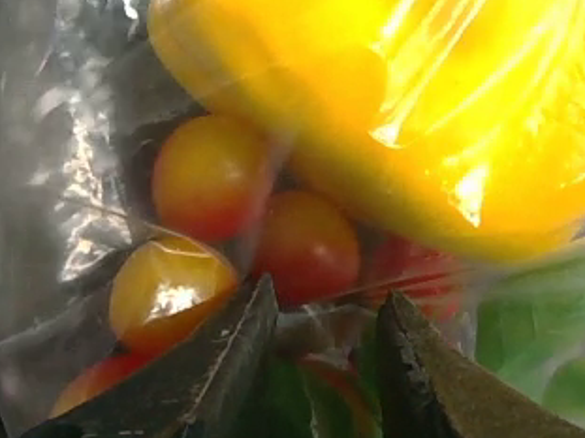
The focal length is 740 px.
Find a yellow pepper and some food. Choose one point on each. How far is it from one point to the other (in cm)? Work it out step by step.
Yellow pepper: pixel (399, 14), depth ~ 13.1 cm
Food: pixel (173, 281), depth ~ 13.2 cm
Offset across the image ~ 6.2 cm
Depth offset = 13.2 - 13.1 = 0.1 cm
Total distance = sqrt(offset across the image**2 + depth offset**2) = sqrt(6.2**2 + 0.1**2) = 6.2 cm
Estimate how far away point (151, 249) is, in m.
0.13
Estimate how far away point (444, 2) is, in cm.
13.4
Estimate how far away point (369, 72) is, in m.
0.13
